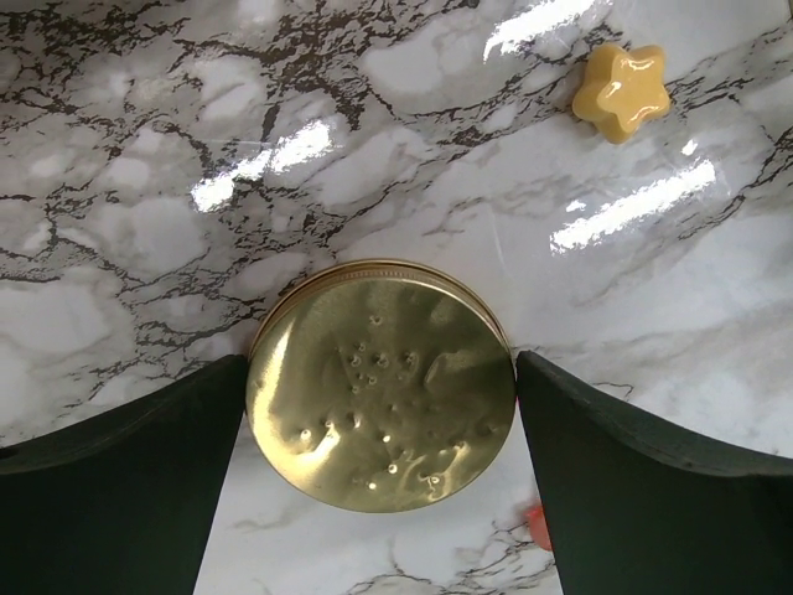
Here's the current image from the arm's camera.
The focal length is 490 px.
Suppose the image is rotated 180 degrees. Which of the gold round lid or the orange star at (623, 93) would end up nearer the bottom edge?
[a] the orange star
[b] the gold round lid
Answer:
[a]
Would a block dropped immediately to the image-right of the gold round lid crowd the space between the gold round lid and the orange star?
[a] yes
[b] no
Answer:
[a]
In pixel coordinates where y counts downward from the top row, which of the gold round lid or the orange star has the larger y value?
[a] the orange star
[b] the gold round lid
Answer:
[b]
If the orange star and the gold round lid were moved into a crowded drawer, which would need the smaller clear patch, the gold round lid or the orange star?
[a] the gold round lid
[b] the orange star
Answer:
[b]
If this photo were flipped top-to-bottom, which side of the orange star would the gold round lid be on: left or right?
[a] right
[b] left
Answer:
[b]
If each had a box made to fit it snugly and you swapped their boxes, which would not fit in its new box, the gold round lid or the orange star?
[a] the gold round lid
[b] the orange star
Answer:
[a]
